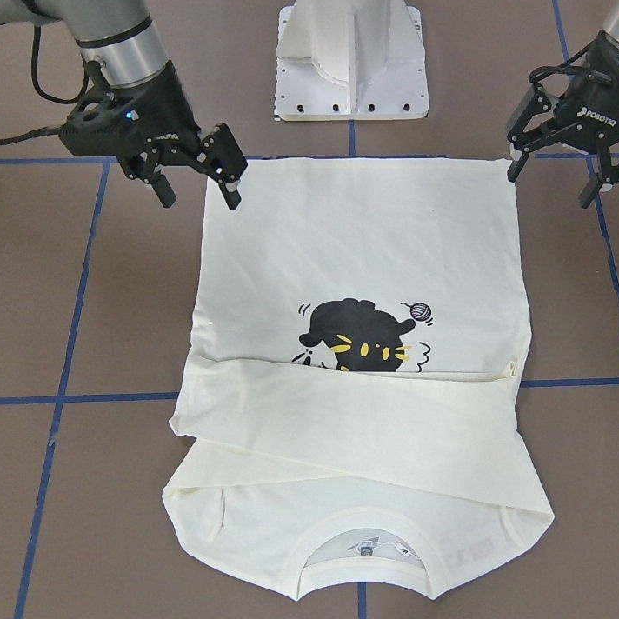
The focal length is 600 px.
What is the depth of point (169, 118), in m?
0.615
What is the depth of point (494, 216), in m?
0.962
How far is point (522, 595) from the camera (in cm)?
73.1
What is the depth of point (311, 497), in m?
0.770
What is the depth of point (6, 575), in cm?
72.0
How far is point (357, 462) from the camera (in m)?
0.784
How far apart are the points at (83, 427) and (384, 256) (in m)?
0.480
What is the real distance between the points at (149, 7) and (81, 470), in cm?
84.8
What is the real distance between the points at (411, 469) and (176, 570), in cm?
31.2
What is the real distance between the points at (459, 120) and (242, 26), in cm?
45.1
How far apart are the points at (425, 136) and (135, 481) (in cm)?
69.1
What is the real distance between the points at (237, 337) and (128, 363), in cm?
15.5
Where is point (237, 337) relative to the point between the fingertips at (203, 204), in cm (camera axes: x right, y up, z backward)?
1.1, -16.7, -11.6
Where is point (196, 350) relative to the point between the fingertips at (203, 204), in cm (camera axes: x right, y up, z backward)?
-4.5, -18.5, -10.8
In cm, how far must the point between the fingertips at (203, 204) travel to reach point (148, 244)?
23.7
